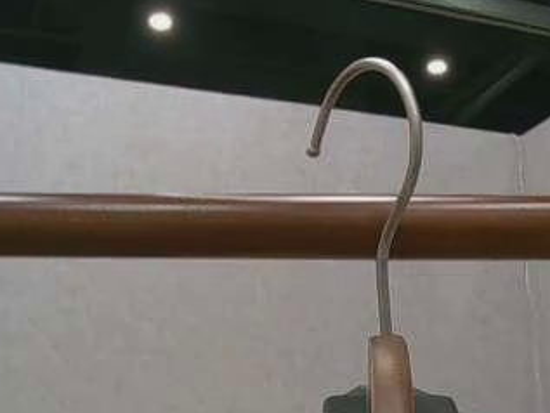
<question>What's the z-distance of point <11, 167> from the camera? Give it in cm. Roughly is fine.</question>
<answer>~182 cm</answer>
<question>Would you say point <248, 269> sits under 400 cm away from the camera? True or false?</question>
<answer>true</answer>
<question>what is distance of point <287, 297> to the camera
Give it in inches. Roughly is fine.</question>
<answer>~74 in</answer>
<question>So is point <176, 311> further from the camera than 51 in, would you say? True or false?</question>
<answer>true</answer>
